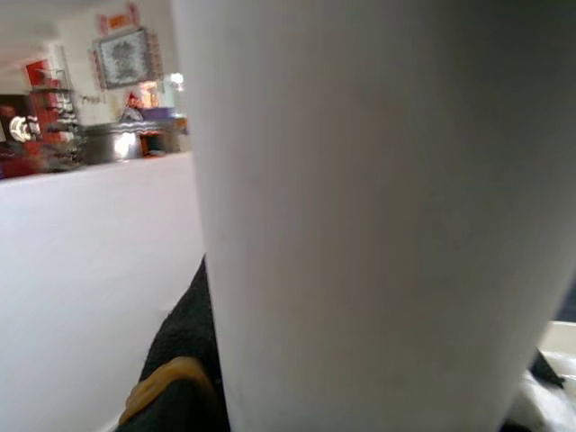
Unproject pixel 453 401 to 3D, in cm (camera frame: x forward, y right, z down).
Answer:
(6.5, 2.9, 3.4)

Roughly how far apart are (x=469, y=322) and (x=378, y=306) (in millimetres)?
15

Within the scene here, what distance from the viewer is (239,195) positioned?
0.058 metres

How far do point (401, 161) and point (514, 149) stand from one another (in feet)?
0.049

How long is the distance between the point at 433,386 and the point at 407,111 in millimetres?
47

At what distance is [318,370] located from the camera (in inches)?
2.48

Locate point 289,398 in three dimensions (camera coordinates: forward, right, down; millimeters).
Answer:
(67, 0, 34)

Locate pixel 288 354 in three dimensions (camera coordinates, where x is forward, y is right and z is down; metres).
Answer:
(0.063, 0.000, 0.025)

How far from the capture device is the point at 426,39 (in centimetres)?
4.5

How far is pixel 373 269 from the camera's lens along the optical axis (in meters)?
0.055

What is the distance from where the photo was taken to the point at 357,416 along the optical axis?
66 mm

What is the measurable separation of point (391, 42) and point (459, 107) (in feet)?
0.040

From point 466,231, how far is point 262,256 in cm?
3.1

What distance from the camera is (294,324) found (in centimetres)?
6.1

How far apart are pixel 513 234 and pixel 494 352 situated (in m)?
0.022

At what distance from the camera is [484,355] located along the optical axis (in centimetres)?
6.1

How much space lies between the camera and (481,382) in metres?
0.064

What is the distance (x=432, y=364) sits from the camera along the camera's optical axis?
60mm
